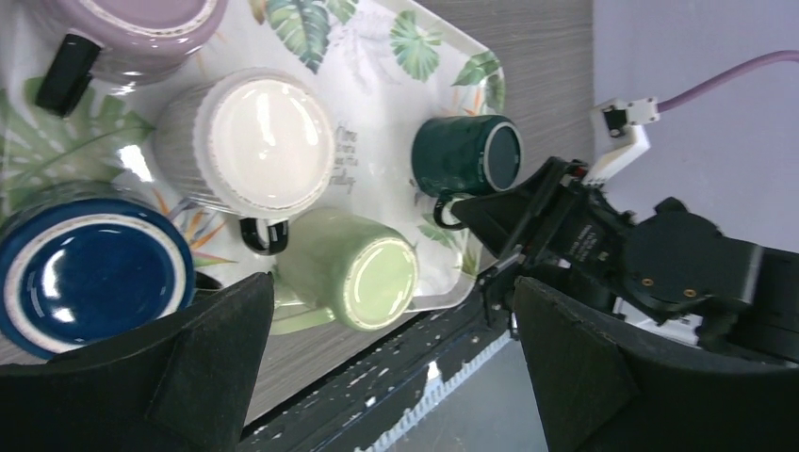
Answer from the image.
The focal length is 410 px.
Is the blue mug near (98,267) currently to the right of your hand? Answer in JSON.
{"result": false}

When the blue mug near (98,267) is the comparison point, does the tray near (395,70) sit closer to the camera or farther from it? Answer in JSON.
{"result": "farther"}

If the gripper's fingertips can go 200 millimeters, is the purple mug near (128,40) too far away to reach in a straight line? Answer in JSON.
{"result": false}

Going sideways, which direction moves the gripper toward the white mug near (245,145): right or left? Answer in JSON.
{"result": "left"}

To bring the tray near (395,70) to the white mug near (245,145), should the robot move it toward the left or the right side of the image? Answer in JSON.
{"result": "left"}

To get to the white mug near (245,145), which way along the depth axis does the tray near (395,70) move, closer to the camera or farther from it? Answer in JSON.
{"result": "closer"}

